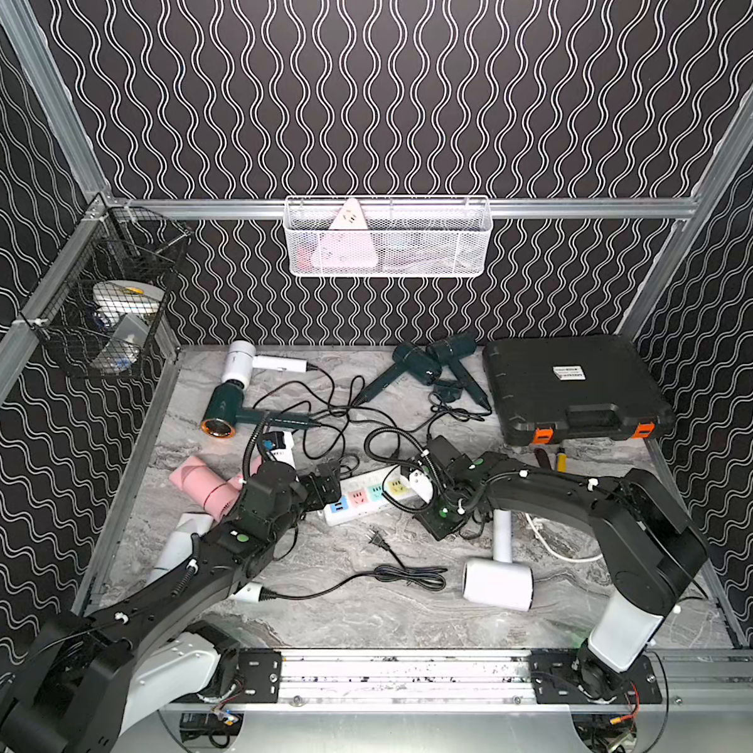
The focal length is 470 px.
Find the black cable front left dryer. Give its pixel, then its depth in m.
(428, 578), 0.853 m
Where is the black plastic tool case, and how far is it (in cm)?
(546, 389), 106.9 cm
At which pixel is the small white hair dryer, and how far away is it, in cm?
(241, 361), 113.6 cm
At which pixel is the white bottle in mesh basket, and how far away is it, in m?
(122, 351), 0.838 m
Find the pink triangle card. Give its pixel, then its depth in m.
(348, 243), 0.885 m
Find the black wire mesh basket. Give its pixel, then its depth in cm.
(103, 308), 83.0 cm
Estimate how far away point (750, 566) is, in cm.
82.1
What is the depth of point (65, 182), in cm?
85.4
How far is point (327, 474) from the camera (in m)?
0.775
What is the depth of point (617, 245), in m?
1.037
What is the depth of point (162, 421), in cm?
108.9
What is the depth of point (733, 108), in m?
0.825
